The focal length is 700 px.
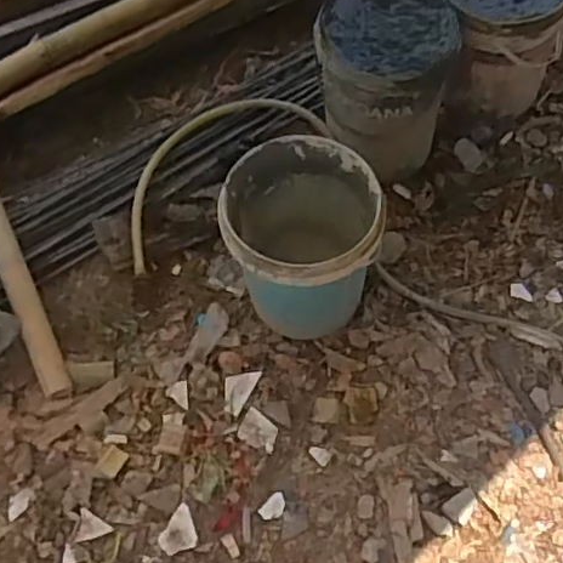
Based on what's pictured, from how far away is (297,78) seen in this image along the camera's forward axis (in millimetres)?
1888

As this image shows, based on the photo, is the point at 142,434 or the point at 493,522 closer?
the point at 493,522

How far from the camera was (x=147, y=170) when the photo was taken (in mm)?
1855

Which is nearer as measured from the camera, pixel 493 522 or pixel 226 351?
pixel 493 522

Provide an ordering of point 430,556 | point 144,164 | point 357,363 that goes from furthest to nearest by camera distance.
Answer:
point 144,164
point 357,363
point 430,556

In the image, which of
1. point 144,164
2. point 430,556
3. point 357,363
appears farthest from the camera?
point 144,164

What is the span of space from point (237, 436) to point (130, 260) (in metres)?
0.506

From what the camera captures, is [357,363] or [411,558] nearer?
[411,558]

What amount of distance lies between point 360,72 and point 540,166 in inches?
24.66

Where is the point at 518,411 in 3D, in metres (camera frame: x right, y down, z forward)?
(0.533, 0.293, 1.512)

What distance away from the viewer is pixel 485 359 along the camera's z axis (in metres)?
1.570

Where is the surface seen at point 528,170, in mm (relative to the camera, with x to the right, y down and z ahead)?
(649, -292, 1794)

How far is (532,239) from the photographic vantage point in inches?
67.10

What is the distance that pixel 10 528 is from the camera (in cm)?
152.3

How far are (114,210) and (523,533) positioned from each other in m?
1.237

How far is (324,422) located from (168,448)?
0.349 m

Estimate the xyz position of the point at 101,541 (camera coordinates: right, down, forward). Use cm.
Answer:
(-37.3, 54.5, 148.3)

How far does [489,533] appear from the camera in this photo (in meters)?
1.399

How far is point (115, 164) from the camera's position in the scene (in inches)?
75.38

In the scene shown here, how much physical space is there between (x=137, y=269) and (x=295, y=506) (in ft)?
2.219

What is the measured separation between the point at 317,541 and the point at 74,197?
107.7 cm

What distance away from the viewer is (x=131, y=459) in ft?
5.119

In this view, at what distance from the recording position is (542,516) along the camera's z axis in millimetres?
1408
